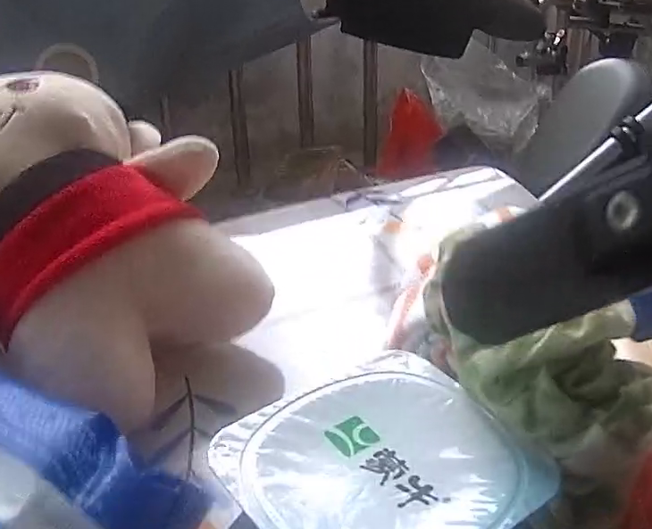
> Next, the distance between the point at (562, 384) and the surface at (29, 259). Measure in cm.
In the real scene, the point at (562, 384) and the surface at (29, 259) are separated by 20.5 centimetres, point to point.
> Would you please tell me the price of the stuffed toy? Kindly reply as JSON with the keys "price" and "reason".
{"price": null, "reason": "The photo does not show what the toy costs, so I cannot tell."}
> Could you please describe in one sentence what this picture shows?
A cluttered, sunlit white surface holds a pale plush toy, a sealed container, and some crumpled green material, with a dark mechanical part reaching in from the right.
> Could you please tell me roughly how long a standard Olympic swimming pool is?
A standard Olympic swimming pool is 50 metres long.
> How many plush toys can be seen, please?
One plush toy.
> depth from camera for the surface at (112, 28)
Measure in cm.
From the lens, the surface at (112, 28) is about 123.3 centimetres away.
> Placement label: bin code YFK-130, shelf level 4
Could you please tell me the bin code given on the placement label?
The bin code is YFK-130.
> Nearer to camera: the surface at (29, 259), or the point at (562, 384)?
Checking the surface at (29, 259) against the point at (562, 384), the one with less depth is the point at (562, 384).
